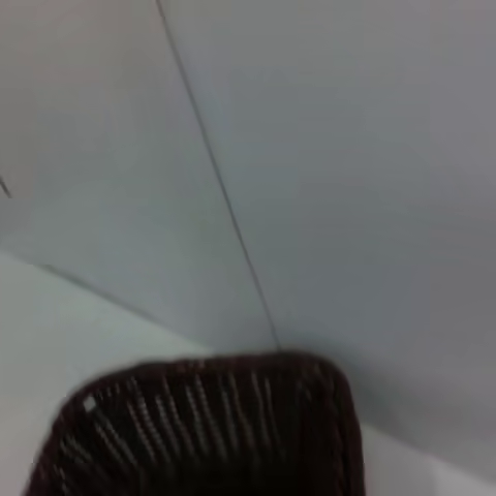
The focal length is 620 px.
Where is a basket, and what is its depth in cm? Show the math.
Pixel: (265, 424)
Edges: (54, 424), (358, 424)
Size in the image = 358 - 54 = 304 px
Actual size: about 20.4 cm
Distance from the camera = focal length * actual size / size in the image = 620 * 20.4 / 304 = 41.6 cm
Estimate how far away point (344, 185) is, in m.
0.337
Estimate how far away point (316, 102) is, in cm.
31.5
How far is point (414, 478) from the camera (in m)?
0.436
